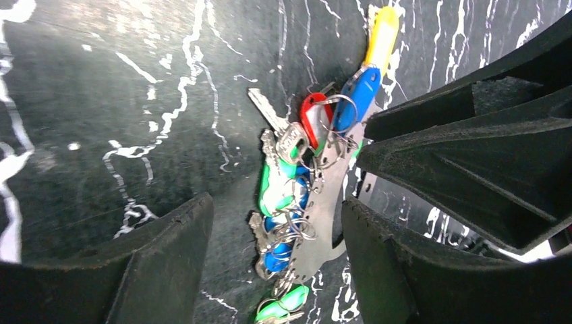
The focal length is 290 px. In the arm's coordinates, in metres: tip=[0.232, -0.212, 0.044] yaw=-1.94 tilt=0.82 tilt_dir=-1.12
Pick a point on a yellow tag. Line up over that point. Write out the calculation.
Yellow tag: pixel (386, 27)
Where the gripper would land: (247, 182)
Gap right in the picture ≈ 0.106 m
Gap up in the picture ≈ 0.091 m
Picture right, in the arm's axes = (cos(yaw), sin(yaw)) = (cos(-1.94), sin(-1.94)) = (-0.361, -0.933)
Picture up, in the arm's axes = (-sin(yaw), cos(yaw)) = (0.933, -0.361)
Move = gap right × picture right + gap up × picture up = 0.106 × (-0.361, -0.933) + 0.091 × (0.933, -0.361) = (0.047, -0.132) m
New position = tip + move = (0.232, -0.212) + (0.047, -0.132) = (0.279, -0.344) m
Distance to move = √(0.047² + (-0.132)²) = 0.140 m
Lined up already (within 0.02 m)? 0.140 ≥ 0.02, so no
